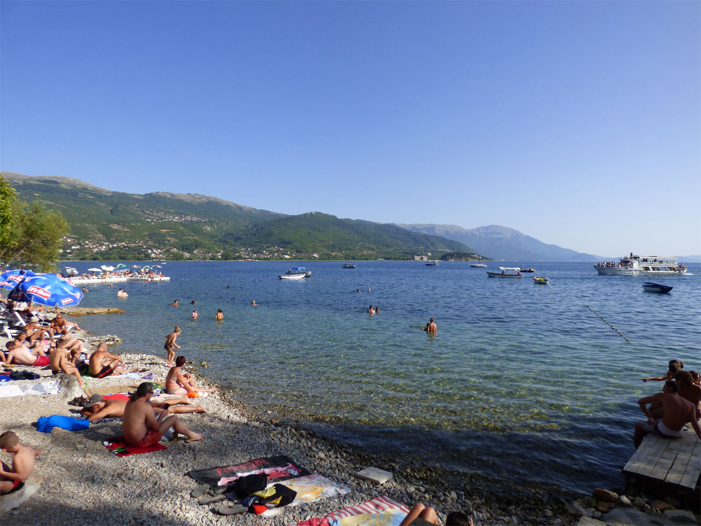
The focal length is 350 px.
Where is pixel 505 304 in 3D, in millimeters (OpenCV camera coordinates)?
(18576, 4964, 42438)

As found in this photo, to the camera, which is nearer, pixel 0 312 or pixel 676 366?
pixel 676 366

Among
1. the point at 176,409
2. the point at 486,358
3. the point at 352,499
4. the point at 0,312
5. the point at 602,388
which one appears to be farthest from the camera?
the point at 0,312

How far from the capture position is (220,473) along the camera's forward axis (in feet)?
23.2

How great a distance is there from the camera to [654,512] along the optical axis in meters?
6.68

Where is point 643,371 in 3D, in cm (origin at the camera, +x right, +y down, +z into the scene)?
(1348, 500, 1625)

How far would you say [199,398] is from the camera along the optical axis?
1227 cm

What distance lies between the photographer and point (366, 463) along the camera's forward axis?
8625 millimetres

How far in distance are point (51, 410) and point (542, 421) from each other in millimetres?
14474

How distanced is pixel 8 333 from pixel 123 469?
19.4 metres

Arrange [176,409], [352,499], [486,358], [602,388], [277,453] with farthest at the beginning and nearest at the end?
[486,358] > [602,388] > [176,409] > [277,453] > [352,499]

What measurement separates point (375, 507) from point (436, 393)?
24.8ft

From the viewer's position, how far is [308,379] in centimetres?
1490

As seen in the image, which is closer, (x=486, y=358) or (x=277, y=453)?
(x=277, y=453)

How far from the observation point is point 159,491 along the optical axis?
637cm

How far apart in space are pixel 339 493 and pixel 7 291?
59932mm

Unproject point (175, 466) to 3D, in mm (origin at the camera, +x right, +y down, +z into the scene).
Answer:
(-3651, 4234, 7375)

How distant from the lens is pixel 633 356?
61.7ft

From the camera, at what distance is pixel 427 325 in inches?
990

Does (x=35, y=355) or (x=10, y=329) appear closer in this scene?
(x=35, y=355)

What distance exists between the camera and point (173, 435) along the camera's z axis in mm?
8594

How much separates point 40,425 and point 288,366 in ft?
31.2

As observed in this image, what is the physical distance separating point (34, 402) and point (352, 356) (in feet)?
40.9
